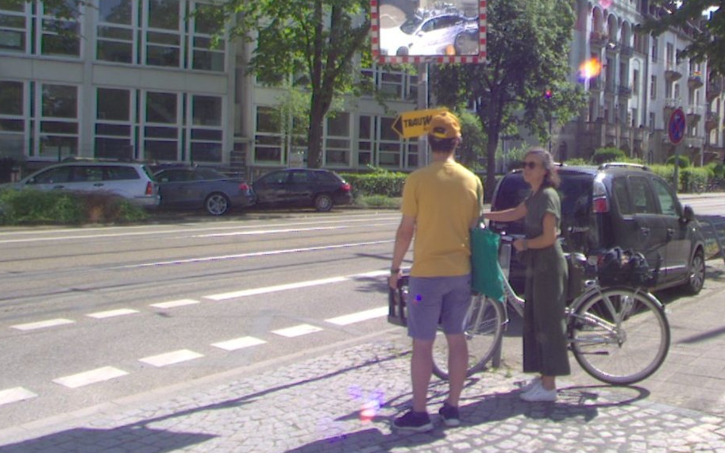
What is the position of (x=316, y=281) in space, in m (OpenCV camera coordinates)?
(-0.58, 0.69, 10.58)

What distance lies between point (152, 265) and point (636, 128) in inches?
2311

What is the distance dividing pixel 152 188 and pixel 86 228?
332cm

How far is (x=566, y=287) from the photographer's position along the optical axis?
5099mm

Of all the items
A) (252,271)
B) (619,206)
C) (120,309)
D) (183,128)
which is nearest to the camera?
(619,206)

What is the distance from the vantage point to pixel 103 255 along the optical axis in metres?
12.9

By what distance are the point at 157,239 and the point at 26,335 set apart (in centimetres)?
819

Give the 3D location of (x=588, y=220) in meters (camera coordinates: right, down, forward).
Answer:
(2.36, -0.05, 7.88)

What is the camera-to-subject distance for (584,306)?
5.38 metres

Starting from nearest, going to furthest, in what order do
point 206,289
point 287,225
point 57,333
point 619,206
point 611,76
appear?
1. point 57,333
2. point 619,206
3. point 206,289
4. point 287,225
5. point 611,76

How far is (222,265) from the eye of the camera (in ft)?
39.1

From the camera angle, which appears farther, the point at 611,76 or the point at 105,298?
the point at 611,76

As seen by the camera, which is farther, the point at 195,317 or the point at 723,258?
the point at 723,258

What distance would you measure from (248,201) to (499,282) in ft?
65.1

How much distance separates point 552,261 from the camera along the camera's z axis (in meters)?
5.08

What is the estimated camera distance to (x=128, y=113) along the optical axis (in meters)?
37.0

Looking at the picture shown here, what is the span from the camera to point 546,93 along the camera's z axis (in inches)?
1592

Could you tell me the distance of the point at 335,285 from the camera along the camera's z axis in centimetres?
1045

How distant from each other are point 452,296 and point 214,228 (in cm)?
1472

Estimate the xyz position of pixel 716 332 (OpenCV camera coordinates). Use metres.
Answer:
(3.49, 1.01, 7.33)

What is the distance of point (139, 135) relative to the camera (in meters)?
33.0

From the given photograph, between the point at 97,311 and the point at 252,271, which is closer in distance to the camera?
the point at 97,311

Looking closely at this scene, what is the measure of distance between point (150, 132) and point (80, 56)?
12.3 ft
